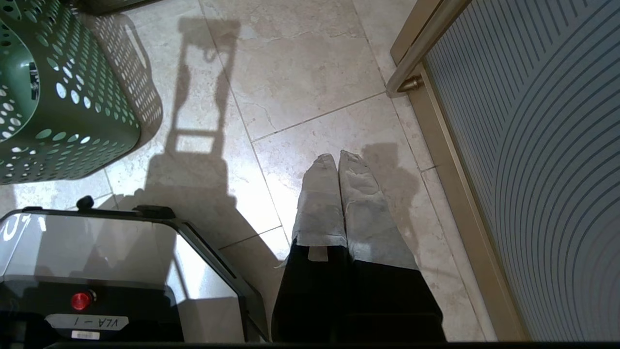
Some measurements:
Farther one, pixel column 189, row 258 or pixel column 319, row 70? Tell me briefly.

The farther one is pixel column 319, row 70.

Which is nearer in depth, pixel column 478, row 55 or pixel column 220, row 129? Tell me briefly.

That's pixel column 478, row 55.

Tell me how far into the scene pixel column 34, row 261 sits, measured from the camera. Give it in millimetres. Tell me briefly.

Around 427 mm.

